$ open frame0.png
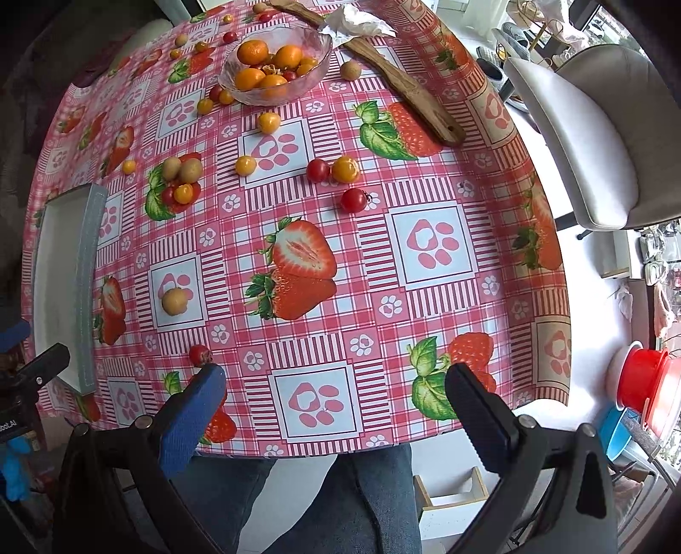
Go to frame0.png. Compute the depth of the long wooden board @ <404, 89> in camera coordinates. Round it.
22 cm.

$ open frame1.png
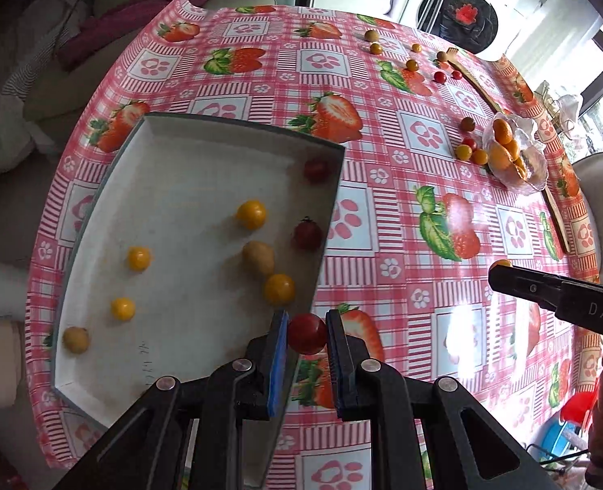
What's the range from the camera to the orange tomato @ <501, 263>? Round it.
14 cm.

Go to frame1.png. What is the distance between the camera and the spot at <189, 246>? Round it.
20 cm.

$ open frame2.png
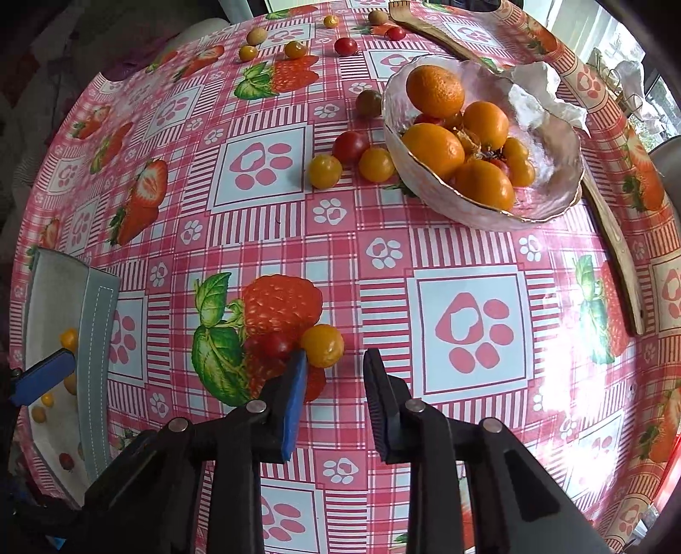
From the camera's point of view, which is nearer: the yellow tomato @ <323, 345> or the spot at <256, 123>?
The yellow tomato @ <323, 345>.

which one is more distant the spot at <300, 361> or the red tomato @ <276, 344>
The red tomato @ <276, 344>.

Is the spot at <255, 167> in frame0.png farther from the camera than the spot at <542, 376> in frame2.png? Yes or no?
Yes.

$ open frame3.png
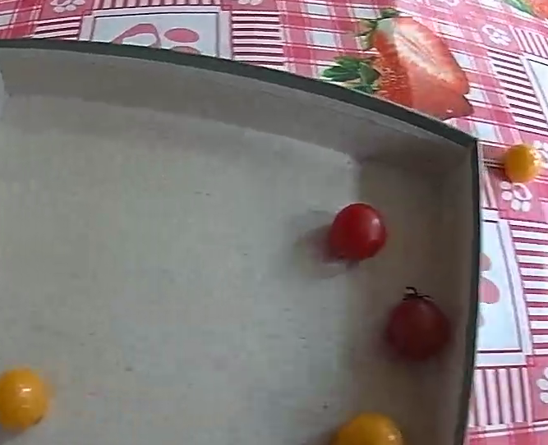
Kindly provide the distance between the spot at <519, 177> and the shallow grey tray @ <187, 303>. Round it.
17 cm.

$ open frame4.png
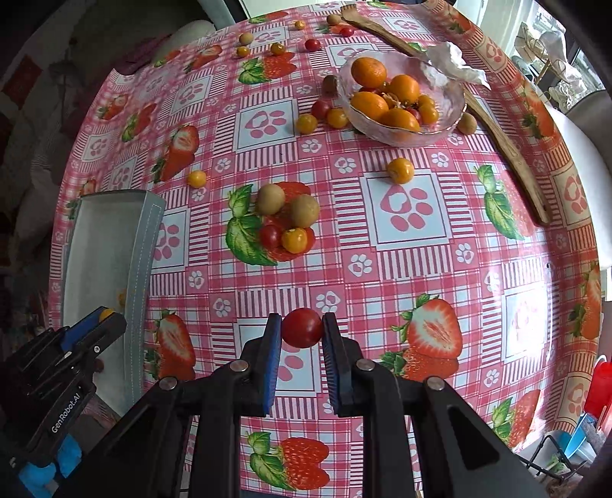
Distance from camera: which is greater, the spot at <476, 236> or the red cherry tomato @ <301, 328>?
The spot at <476, 236>.

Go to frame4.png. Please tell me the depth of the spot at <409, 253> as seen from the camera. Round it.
19 cm.

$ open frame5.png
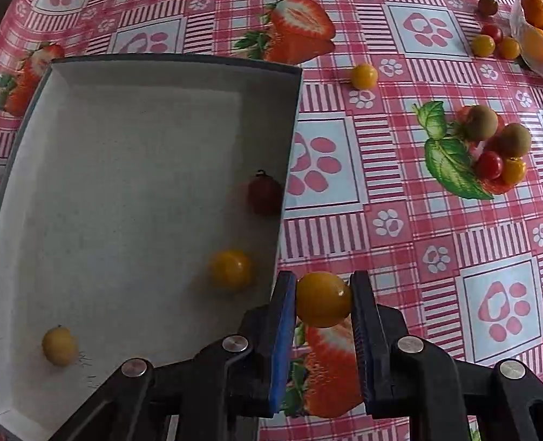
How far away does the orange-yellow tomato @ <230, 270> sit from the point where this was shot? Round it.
18 cm.

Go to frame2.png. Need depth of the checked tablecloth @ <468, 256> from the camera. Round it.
14 cm.

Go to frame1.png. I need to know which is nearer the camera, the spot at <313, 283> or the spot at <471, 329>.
The spot at <313, 283>.

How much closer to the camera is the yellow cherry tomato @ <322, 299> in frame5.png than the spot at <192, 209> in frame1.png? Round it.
10 cm.

